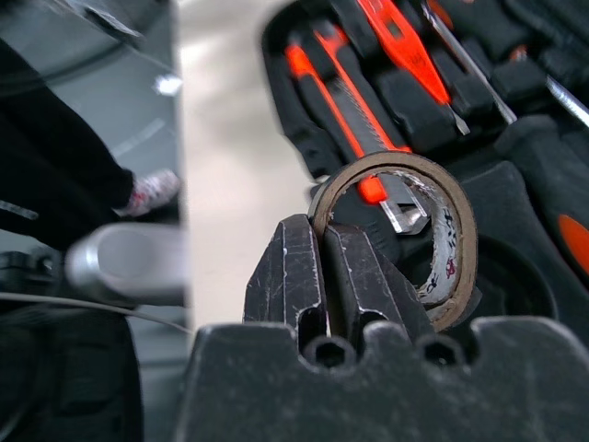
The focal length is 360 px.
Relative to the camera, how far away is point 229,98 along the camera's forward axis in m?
0.26

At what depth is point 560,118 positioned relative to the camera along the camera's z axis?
0.16 meters

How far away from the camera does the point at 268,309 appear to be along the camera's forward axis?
0.07 meters

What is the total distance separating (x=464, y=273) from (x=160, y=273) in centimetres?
36.0

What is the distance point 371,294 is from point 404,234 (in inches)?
4.06

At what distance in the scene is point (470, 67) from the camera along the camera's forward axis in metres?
0.18

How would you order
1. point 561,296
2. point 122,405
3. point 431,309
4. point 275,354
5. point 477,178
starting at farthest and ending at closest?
point 122,405
point 477,178
point 561,296
point 431,309
point 275,354

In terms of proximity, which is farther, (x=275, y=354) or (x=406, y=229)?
(x=406, y=229)

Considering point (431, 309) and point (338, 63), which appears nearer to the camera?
point (431, 309)

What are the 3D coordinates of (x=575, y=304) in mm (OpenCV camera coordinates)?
(103, 31, 128)

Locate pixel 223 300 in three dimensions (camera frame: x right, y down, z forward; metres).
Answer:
(-0.036, 0.044, 0.195)

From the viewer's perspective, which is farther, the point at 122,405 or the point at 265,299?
the point at 122,405

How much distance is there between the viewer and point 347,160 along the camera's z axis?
181mm

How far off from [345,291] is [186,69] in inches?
10.63

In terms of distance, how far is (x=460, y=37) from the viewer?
0.653 ft

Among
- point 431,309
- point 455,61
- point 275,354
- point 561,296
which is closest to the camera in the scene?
point 275,354

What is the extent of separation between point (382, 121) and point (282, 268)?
0.14 meters

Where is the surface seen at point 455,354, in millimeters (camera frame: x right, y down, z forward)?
(23, 19, 51)

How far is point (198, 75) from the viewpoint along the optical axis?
27.8cm

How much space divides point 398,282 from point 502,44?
0.17 m

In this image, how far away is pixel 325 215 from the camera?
9.3 centimetres

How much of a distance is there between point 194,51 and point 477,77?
0.21m

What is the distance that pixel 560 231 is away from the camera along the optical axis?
141mm
